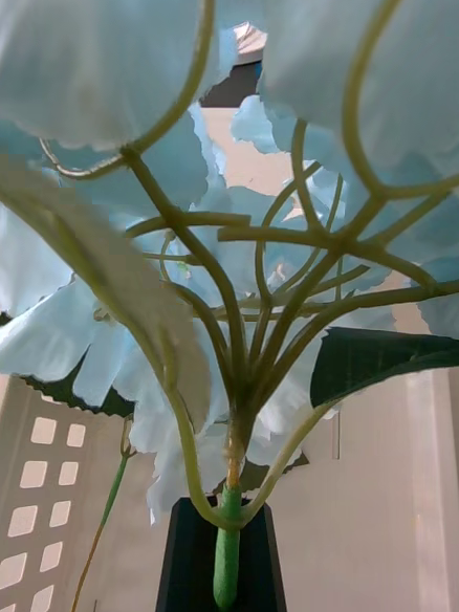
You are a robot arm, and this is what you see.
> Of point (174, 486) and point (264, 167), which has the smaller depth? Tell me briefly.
Point (174, 486), by the look of it.
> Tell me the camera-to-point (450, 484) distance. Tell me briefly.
It's about 10 inches away.
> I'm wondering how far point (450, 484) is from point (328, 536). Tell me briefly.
Best guess: 3 inches.
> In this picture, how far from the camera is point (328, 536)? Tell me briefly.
Depth: 11 inches.
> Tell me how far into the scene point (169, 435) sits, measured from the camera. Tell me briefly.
About 8 inches.
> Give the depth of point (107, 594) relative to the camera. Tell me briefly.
It's 11 inches away.
